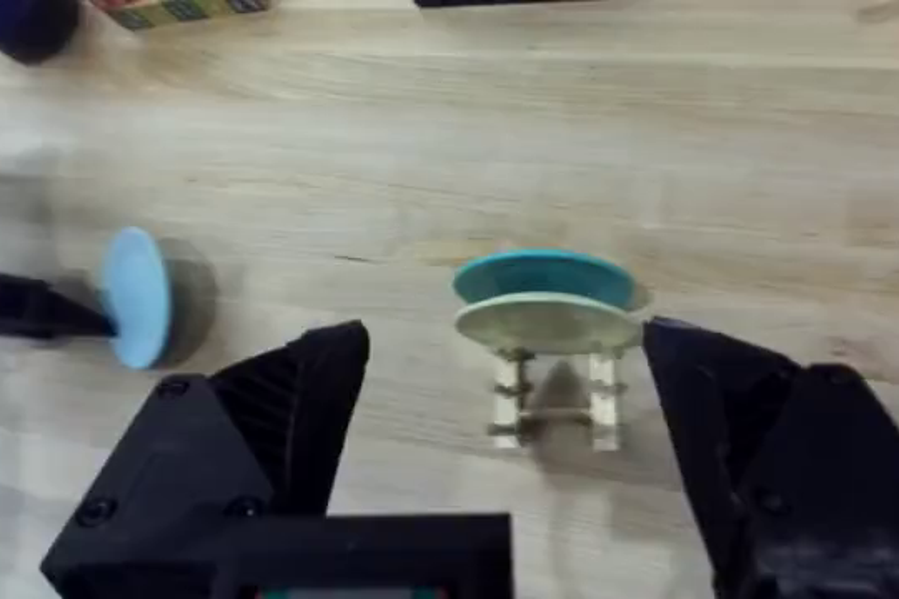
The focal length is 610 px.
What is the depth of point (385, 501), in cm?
44.5
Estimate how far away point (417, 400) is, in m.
0.456
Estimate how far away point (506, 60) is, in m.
0.502
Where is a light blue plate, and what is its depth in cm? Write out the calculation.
Pixel: (137, 285)
Edge pixels: (137, 228), (137, 368)
Size in pixels = 368 - 228 = 140 px
Physical size: about 11.5 cm
Depth = focal length * physical size / size in pixels = 610 * 11.5 / 140 = 50.1 cm
